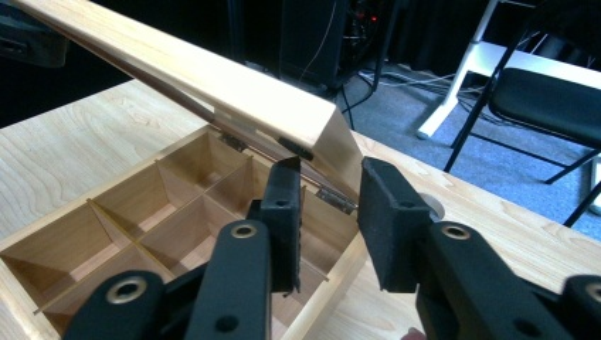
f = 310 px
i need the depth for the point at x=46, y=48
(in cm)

20

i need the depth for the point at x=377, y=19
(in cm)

182

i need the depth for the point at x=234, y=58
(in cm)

148

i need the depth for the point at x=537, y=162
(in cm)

145

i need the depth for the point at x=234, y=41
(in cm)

143

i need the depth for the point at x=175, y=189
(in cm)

32

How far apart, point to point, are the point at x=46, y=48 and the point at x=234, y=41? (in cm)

134

